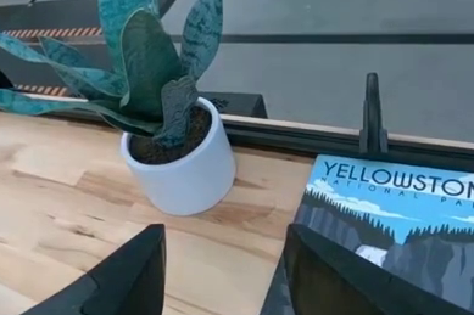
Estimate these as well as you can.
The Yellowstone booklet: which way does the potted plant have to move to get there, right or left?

Right.

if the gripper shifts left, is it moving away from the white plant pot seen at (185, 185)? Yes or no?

No.

